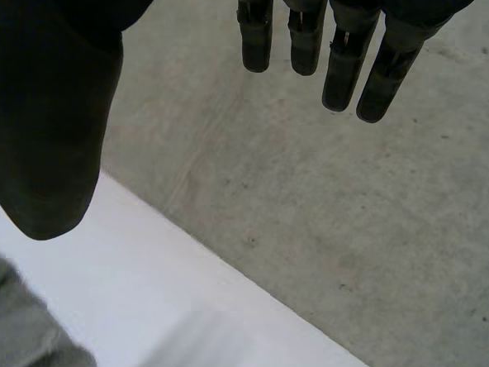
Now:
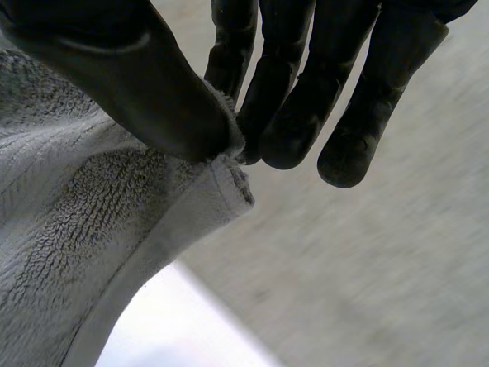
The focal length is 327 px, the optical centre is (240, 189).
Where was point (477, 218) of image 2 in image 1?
[416, 156]
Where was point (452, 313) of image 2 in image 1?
[402, 232]
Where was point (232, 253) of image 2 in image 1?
[225, 209]
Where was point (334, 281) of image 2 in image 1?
[311, 220]
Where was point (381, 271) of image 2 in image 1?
[347, 207]
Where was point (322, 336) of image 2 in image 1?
[306, 264]
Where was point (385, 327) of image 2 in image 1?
[353, 250]
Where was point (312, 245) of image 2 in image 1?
[291, 193]
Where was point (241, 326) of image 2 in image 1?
[240, 267]
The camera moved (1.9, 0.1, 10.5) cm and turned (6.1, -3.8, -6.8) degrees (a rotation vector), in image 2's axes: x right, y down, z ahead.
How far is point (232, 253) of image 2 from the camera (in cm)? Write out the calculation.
Match in image 1: (225, 209)
Lens distortion: small
Corrected for the turn = (225, 209) rotated by (-6.1, 3.8, 6.8) degrees = (242, 244)
Parallax in x = 242 − 232 = 10 px
Pixels from centre = 242 − 240 = 2 px
Depth = (focal length × move right − pixels from centre × move ahead) / parallax = (327 × 1.9 − 2 × 10.5) / 10 = (621.3 − 21) / 10 = 600.3 / 10 = 60.0 cm
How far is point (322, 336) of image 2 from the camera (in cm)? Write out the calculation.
Match in image 1: (306, 264)
Lens distortion: small
Corrected for the turn = (306, 264) rotated by (-6.1, 3.8, 6.8) degrees = (319, 312)
Parallax in y = 312 − 336 = -24 px
Pixels from centre = 312 − 189 = 123 px
Depth = (focal length × move down − pixels from centre × move ahead) / parallax = (327 × 0.1 − 123 × 10.5) / (-24) = (32.7 − 1291.5) / (-24) = -1258.8 / (-24) = 52.4 cm
